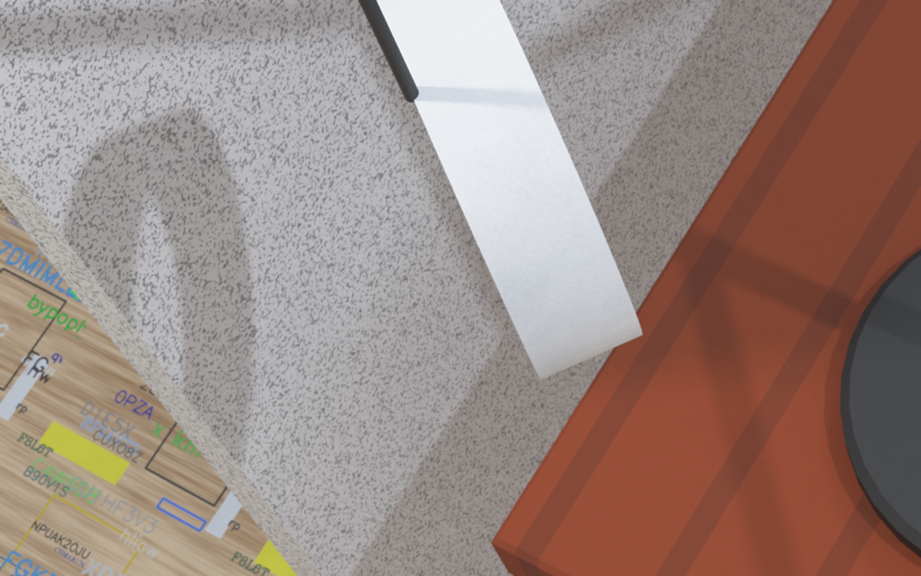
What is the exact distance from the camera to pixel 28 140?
689 millimetres

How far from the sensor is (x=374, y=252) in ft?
2.887

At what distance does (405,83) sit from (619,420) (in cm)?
29.2

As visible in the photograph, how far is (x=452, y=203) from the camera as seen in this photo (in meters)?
0.915

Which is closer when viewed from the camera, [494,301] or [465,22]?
[465,22]

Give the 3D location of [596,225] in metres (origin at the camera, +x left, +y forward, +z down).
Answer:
(-0.027, 0.534, -0.013)

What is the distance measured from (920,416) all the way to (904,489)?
23mm

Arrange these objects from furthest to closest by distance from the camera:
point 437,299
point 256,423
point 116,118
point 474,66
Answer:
point 437,299
point 256,423
point 116,118
point 474,66

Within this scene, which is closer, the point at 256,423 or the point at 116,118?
the point at 116,118

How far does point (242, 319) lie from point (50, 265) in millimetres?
1169

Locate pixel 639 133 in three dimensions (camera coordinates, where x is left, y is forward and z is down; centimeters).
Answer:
(-6.9, 102.8, -6.0)

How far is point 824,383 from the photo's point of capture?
2.601 ft

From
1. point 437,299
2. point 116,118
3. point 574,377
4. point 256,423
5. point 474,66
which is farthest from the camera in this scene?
point 574,377

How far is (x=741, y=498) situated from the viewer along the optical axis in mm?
782

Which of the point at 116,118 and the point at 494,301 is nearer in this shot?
the point at 116,118

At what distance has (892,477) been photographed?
2.492ft

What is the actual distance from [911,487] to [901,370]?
0.037 metres

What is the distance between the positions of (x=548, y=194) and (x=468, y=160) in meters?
0.017

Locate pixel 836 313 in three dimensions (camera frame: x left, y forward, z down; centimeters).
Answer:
(-11.4, 80.2, 0.8)

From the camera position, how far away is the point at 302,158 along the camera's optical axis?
814 millimetres

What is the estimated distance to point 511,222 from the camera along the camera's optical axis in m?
0.532

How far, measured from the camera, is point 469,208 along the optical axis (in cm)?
53.1

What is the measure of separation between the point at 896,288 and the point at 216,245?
0.203 m
